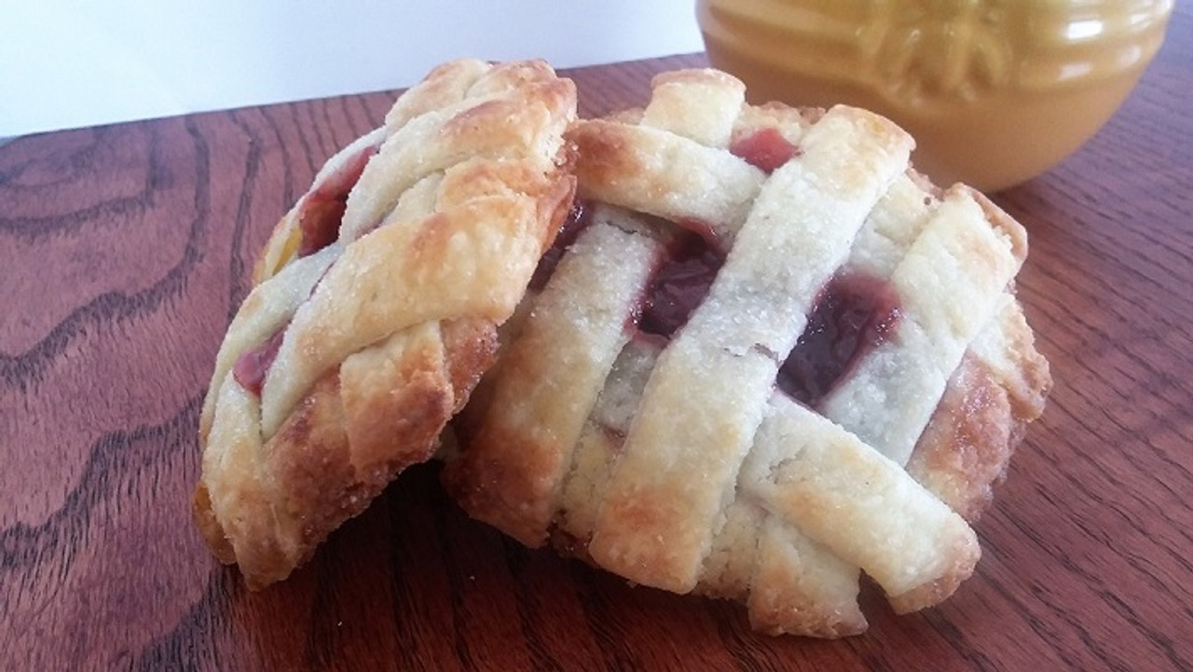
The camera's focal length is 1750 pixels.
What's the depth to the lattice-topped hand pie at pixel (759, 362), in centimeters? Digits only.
26.3

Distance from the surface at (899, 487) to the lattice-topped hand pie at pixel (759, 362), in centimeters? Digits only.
2.8

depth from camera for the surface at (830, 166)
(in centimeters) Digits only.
28.6

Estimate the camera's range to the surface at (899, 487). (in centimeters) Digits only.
26.2

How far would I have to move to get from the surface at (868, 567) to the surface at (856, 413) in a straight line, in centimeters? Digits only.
2.4

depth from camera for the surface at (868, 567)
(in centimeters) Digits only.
26.3

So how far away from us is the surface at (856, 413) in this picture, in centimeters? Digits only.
26.8

